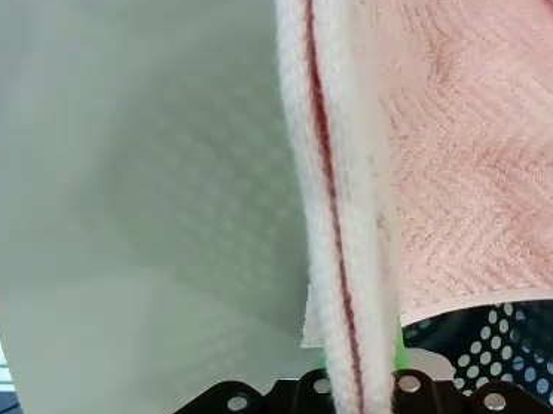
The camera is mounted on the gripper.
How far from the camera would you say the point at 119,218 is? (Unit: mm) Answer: Depth: 517mm.
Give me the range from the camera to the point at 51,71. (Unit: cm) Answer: 47cm or so.
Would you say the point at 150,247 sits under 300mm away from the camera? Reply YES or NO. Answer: NO
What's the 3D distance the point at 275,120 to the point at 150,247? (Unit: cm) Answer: 18cm
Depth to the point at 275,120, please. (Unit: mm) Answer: I'd say 503mm.
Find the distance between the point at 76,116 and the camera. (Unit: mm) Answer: Somewhere near 485mm.
